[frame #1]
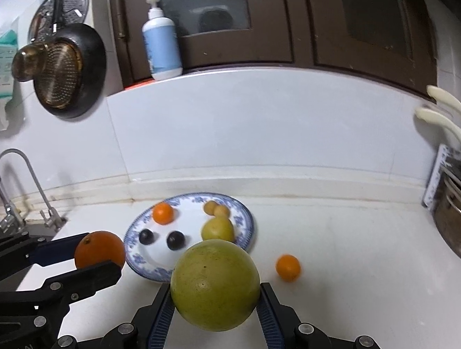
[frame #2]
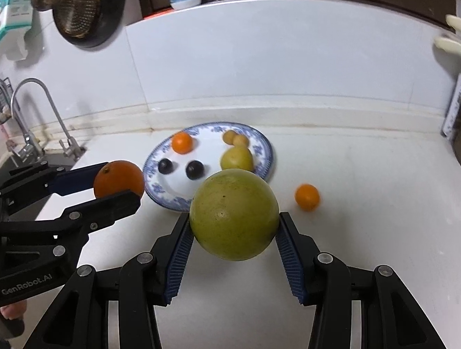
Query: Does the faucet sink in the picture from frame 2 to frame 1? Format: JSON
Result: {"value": "yes"}
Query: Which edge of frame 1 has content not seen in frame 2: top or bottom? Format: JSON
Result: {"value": "top"}
